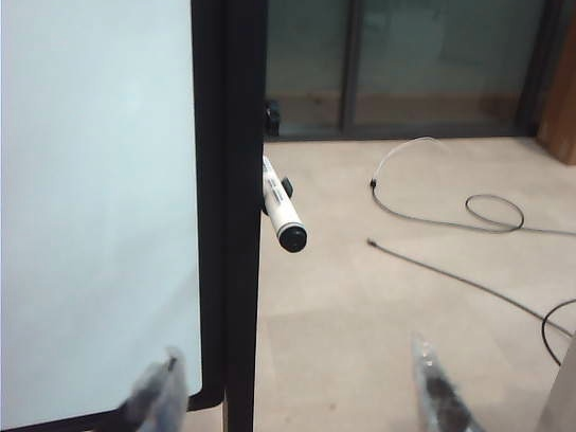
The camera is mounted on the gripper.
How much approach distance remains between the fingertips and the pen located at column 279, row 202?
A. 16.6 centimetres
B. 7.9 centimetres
A
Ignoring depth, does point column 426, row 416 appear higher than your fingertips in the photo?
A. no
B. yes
A
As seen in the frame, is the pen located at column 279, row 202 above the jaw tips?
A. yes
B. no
A
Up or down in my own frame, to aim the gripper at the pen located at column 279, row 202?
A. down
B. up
A
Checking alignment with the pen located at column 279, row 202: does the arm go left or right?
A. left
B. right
A
